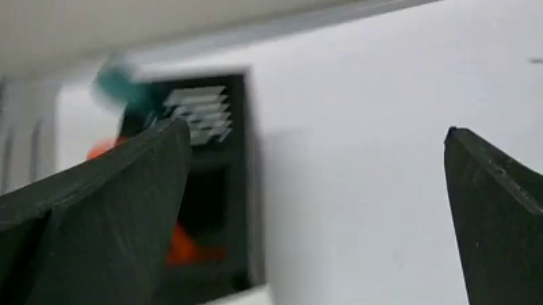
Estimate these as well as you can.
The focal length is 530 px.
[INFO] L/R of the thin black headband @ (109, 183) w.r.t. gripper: Thin black headband not found.
